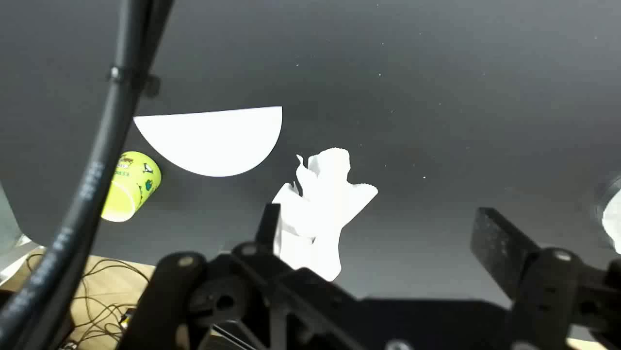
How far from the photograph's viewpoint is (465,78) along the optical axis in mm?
508

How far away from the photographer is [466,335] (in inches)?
3.29

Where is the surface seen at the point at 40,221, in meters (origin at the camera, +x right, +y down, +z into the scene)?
(-0.580, 0.095, 0.760)

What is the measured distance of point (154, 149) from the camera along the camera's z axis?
632 mm

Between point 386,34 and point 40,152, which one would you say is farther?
point 40,152

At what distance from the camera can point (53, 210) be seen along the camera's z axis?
741 millimetres

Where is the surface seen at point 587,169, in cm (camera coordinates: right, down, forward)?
(43.0, -1.2, 55.8)

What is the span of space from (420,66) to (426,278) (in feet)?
1.395

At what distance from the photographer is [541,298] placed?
88 mm

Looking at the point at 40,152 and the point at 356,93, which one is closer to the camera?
the point at 356,93

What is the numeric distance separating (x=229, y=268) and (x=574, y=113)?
584mm

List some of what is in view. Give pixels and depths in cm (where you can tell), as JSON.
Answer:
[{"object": "mug", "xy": [138, 182], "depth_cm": 59.6}, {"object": "towel", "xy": [330, 199], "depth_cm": 36.2}, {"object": "cable", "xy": [97, 166]}]

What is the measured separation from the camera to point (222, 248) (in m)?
0.739

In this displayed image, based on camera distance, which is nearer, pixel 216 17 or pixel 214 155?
pixel 216 17

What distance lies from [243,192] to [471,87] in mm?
416

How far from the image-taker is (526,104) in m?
0.517

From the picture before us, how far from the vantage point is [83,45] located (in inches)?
21.61

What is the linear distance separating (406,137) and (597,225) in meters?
0.369
